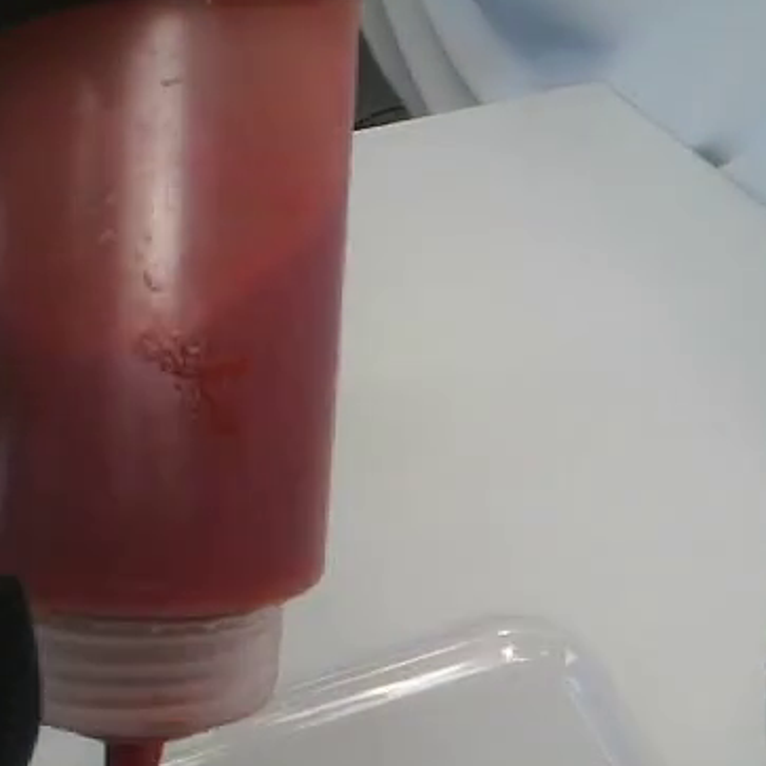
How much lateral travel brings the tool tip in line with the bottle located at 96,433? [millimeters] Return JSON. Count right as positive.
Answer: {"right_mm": -44}
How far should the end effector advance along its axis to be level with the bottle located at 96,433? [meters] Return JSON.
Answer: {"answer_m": 0.044}
